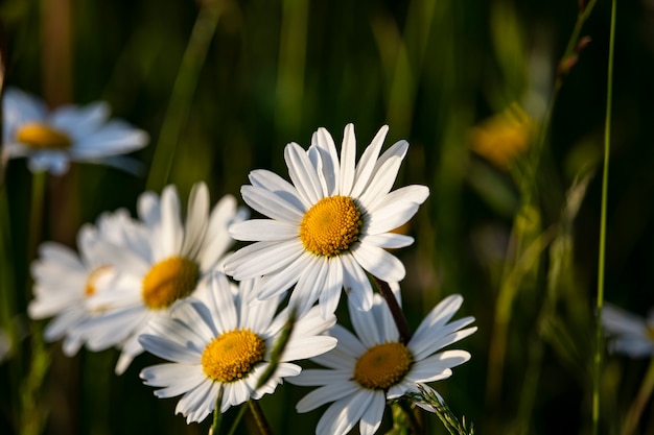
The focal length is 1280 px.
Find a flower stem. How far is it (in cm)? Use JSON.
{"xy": [394, 309], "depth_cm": 28.3}
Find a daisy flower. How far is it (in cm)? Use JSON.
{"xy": [326, 222], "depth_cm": 28.8}
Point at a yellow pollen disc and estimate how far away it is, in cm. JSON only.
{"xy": [232, 355], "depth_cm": 28.7}
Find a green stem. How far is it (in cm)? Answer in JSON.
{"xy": [36, 213], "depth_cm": 43.4}
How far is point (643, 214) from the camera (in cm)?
51.3
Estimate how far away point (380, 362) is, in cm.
28.3
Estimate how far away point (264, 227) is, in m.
0.292
